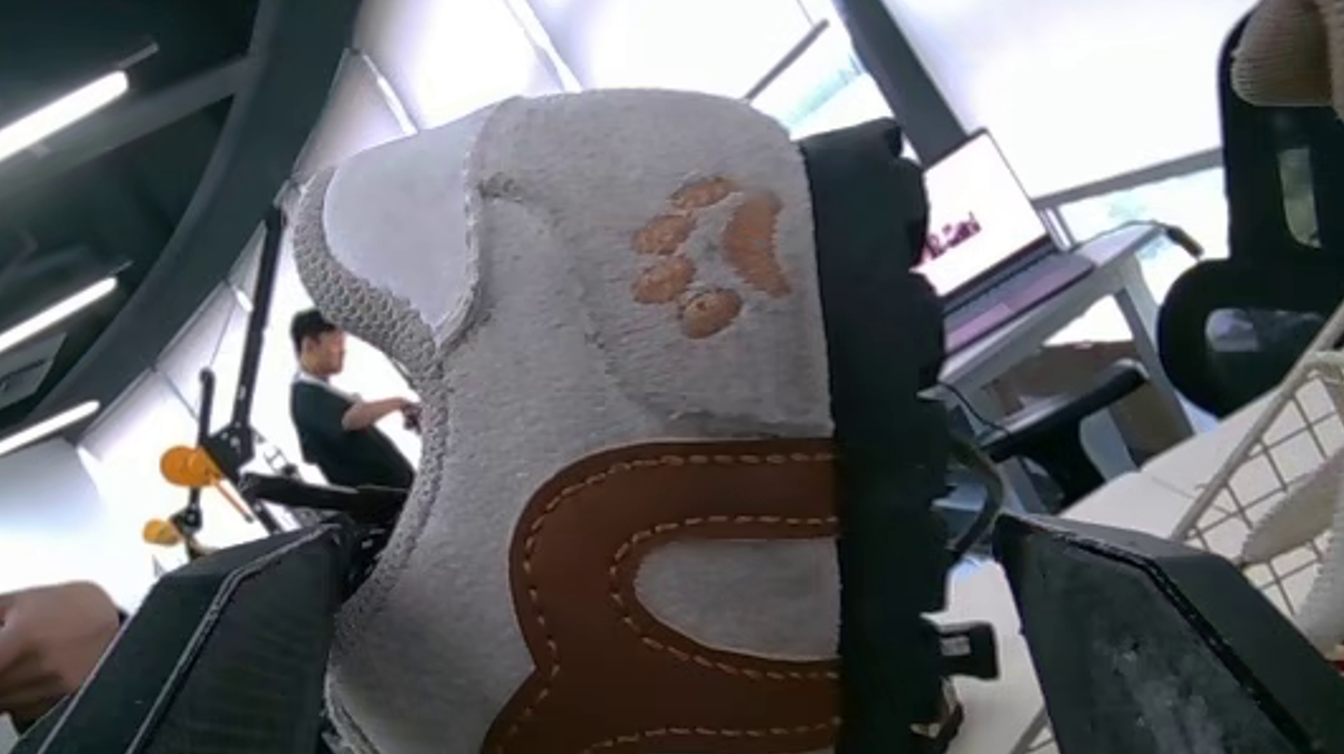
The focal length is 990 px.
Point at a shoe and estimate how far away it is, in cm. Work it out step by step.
Pixel: (641, 676)
Edge pixels: (380, 559), (935, 520)
Span in pixels = √((935 − 380)² + (559 − 520)²) = 556 px
Real span ≈ 5.8 cm
Depth = focal length × real span / span in pixels = 990 × 5.8 / 556 = 10.3 cm
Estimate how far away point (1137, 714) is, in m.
0.08
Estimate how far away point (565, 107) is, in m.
0.11
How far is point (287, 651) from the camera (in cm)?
8.6
